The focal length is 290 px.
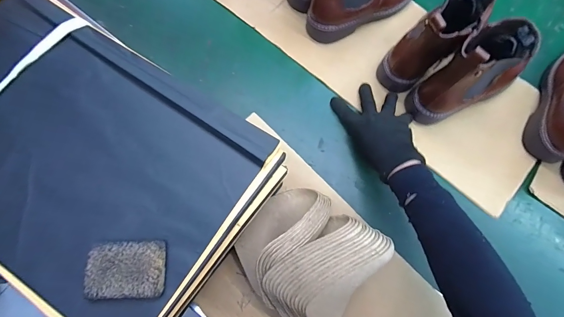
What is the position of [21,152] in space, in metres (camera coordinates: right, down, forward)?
(-0.267, -0.006, 0.294)

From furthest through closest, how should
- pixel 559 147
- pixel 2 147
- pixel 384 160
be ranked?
pixel 559 147
pixel 384 160
pixel 2 147

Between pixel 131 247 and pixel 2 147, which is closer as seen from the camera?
pixel 131 247

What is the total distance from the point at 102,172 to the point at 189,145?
3.80 inches

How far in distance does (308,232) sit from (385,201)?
0.615ft

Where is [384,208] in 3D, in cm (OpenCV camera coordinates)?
(16.3, 8.0, 45.6)

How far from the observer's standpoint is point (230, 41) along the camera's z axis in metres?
0.521

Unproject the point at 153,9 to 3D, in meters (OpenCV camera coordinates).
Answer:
(-0.239, -0.278, 0.535)

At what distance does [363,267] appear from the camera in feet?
1.012

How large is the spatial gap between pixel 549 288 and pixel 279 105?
1.661 feet

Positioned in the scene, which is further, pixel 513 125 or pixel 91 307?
pixel 513 125

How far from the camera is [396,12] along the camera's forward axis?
1.742 feet

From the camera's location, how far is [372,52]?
1.664 ft

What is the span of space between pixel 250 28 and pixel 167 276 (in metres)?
0.438

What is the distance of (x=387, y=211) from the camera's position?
0.454m

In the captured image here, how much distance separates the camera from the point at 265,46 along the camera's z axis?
52.1cm

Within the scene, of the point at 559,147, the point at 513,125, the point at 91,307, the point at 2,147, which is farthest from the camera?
the point at 513,125

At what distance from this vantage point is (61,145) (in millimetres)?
295

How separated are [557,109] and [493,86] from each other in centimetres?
10.3

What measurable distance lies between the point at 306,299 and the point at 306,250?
56 millimetres

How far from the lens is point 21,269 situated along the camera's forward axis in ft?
0.881

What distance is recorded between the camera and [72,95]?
11.92 inches

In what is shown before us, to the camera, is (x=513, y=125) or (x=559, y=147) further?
(x=513, y=125)
